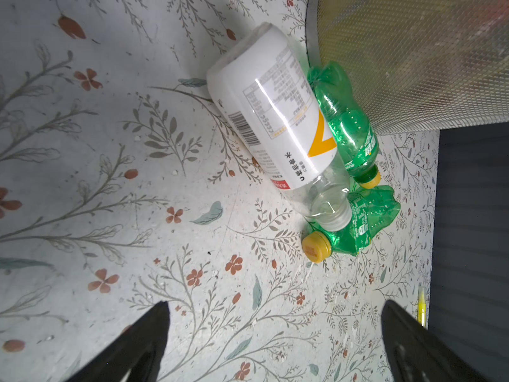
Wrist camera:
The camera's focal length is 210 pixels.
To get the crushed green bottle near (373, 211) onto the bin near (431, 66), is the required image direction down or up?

Up

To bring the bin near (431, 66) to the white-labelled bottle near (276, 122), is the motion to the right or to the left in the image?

Left

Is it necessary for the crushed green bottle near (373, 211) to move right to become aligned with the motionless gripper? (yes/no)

No

